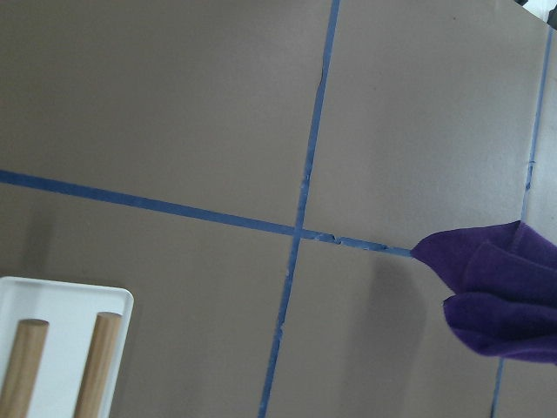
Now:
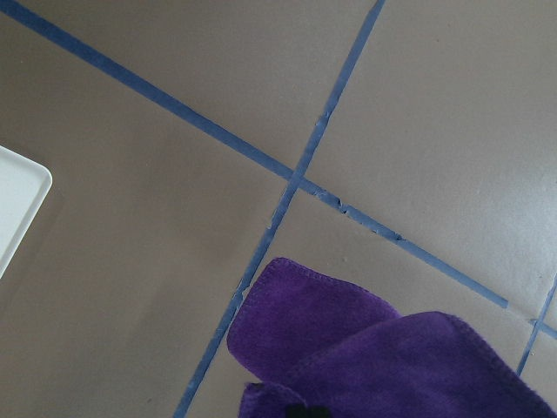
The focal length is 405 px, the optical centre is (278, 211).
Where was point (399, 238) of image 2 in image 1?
[386, 247]
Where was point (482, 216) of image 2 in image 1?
[446, 207]
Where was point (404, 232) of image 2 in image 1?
[388, 242]
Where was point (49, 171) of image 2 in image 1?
[127, 290]
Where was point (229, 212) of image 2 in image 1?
[256, 274]
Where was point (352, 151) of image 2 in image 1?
[332, 197]
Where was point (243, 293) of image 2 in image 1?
[281, 327]
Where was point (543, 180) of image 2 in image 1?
[489, 161]
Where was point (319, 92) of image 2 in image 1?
[297, 163]
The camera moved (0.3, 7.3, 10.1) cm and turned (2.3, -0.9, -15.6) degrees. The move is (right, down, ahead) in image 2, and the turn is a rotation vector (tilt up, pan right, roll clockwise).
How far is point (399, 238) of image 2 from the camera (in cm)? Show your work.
Same point in image 1: (386, 247)
Lens distortion: small
Without the rotation = (386, 247) rotated by (-2.3, 0.9, 15.6) degrees = (377, 292)
Disparity in y = 292 - 238 = 54 px
Pixels from centre = 292 - 211 = 81 px
Depth = (focal length * move down - pixels from centre * move ahead) / disparity = (405 * 7.3 - 81 * 10.1) / 54 = (2956.5 - 818.1) / 54 = 2138.4 / 54 = 39.6 cm
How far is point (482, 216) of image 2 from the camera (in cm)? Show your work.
Same point in image 1: (446, 207)
Lens distortion: small
Without the rotation = (446, 207) rotated by (-2.3, 0.9, 15.6) degrees = (447, 270)
Disparity in y = 270 - 216 = 54 px
Pixels from centre = 270 - 211 = 59 px
Depth = (focal length * move down - pixels from centre * move ahead) / disparity = (405 * 7.3 - 59 * 10.1) / 54 = (2956.5 - 595.9) / 54 = 2360.6 / 54 = 43.7 cm
